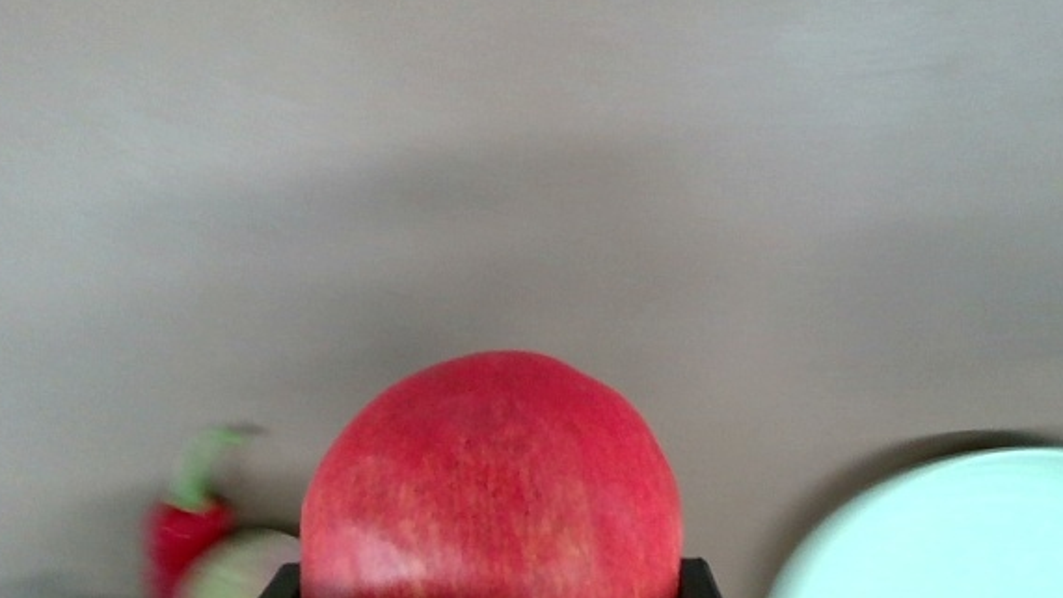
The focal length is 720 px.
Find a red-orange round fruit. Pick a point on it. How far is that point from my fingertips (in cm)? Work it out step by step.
Where the fingertips would meet: at (495, 583), depth ~ 16.4 cm
Red-orange round fruit: at (494, 522), depth ~ 11.9 cm
Forward = object depth - fingertip depth = 11.9 - 16.4 = -4.5 cm
Right of the fingertips ~ 0.3 cm
Down from the fingertips ~ -2.7 cm
Straight-line distance = sqrt(forward**2 + right**2 + down**2) = sqrt((-4.5)**2 + 0.3**2 + (-2.7)**2) = 5.3 cm
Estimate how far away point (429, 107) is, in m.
0.347
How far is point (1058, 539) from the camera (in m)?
0.345
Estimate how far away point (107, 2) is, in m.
0.358
